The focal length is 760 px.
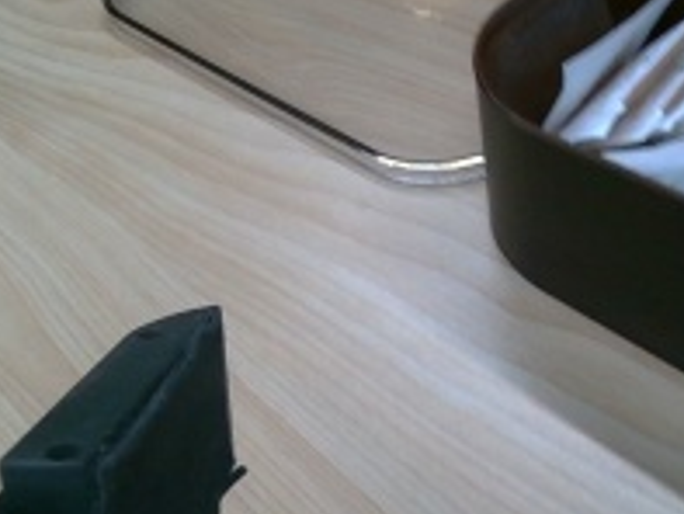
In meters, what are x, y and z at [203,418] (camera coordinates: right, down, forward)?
(-0.016, 0.019, 0.089)

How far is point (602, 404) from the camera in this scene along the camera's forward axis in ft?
0.656

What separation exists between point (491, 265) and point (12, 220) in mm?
183

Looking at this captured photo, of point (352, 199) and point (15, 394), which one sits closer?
point (15, 394)

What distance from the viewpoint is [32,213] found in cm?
30.1

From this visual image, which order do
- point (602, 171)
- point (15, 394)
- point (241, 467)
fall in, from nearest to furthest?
1. point (602, 171)
2. point (241, 467)
3. point (15, 394)

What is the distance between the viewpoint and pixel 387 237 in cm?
25.6

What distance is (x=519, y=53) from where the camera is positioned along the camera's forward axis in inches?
8.50

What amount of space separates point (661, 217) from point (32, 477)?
0.146 m

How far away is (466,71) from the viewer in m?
0.305

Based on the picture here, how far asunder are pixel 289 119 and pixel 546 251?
0.442 feet

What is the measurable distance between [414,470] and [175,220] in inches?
5.29

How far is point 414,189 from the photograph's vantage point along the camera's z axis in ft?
0.878

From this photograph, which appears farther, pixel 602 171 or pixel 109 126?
pixel 109 126

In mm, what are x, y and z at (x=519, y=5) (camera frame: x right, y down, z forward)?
(51, -72, 215)

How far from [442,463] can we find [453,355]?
0.112ft

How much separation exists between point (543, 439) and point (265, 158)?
15.4 cm

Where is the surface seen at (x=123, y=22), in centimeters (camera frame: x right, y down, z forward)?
(-10.1, -11.0, 37.4)

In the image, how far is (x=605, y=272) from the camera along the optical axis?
0.198m

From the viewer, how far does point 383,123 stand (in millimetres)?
294

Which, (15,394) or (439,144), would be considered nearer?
(15,394)

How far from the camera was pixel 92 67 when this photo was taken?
0.362m

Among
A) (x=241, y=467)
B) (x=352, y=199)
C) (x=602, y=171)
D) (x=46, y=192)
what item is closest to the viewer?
(x=602, y=171)
